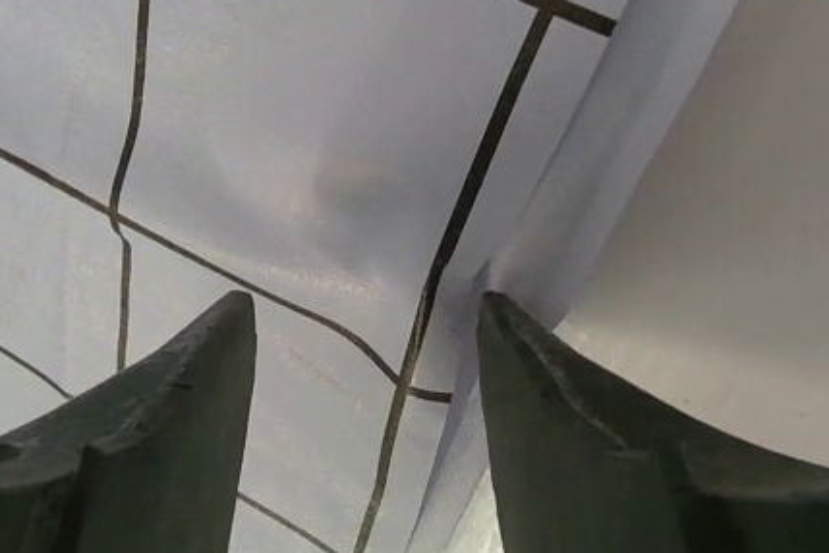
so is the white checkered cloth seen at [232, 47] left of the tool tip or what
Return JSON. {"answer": true}
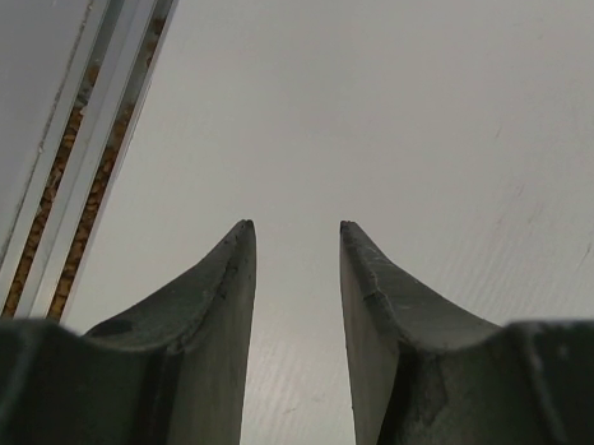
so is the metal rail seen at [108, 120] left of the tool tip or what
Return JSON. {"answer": true}
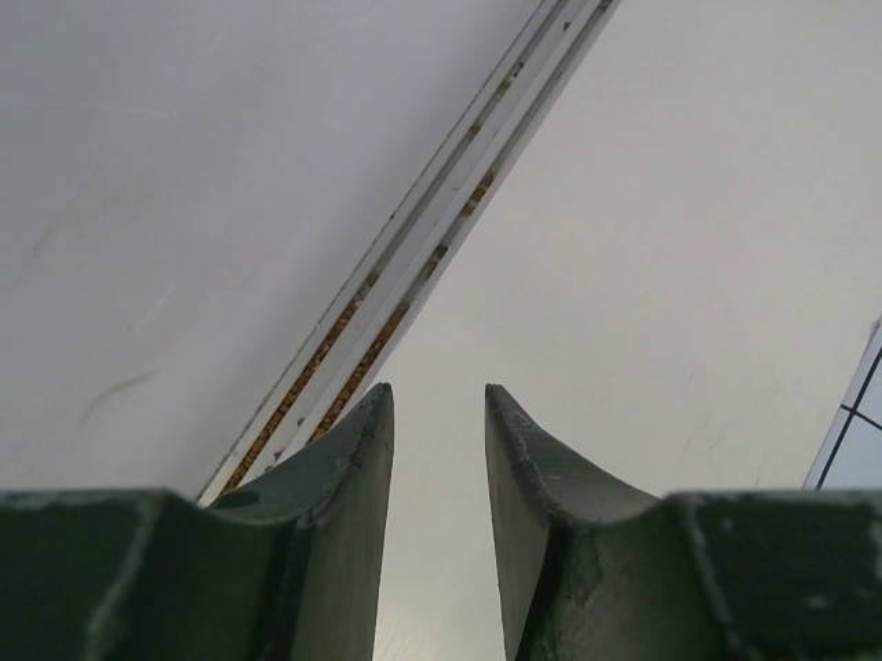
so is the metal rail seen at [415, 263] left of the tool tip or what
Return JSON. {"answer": true}
